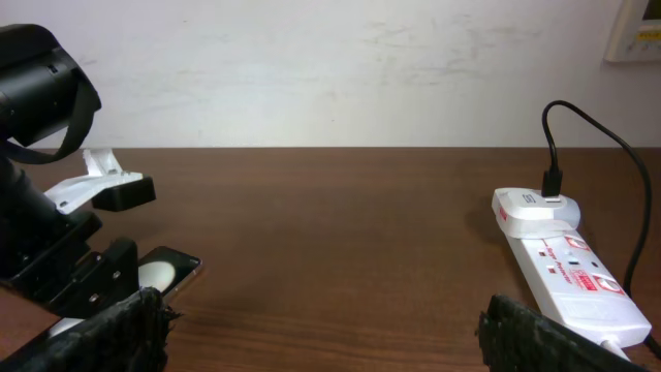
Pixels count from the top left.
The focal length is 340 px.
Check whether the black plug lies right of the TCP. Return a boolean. True
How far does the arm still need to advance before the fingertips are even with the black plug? 23.3 centimeters.
